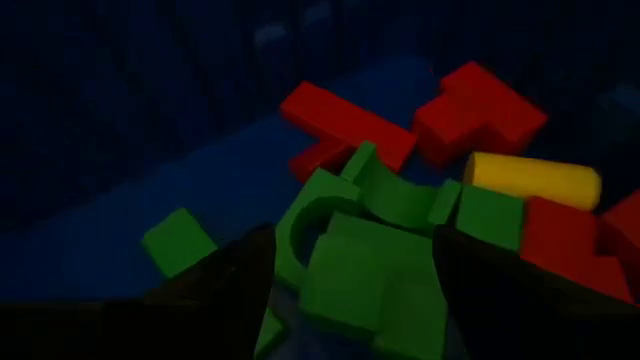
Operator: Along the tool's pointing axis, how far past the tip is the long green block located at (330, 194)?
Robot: I'd say 59 millimeters.
